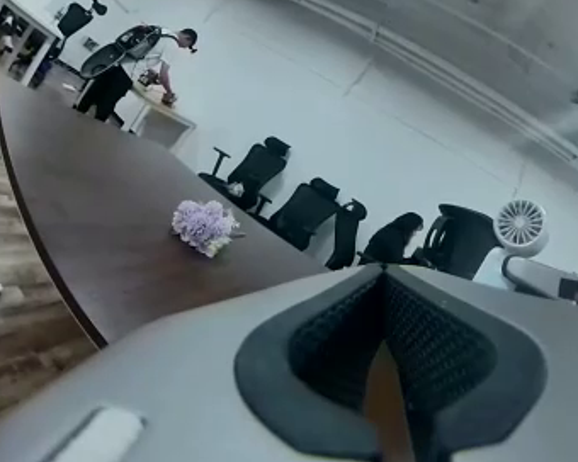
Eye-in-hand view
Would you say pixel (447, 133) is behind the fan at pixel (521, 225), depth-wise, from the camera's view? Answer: yep
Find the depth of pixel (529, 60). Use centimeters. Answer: 162.3cm
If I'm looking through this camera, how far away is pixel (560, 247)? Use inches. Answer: 86.0in
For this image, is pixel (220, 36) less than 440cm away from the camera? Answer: yep
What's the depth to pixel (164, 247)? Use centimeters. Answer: 56.9cm
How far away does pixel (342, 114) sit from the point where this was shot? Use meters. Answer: 2.796m
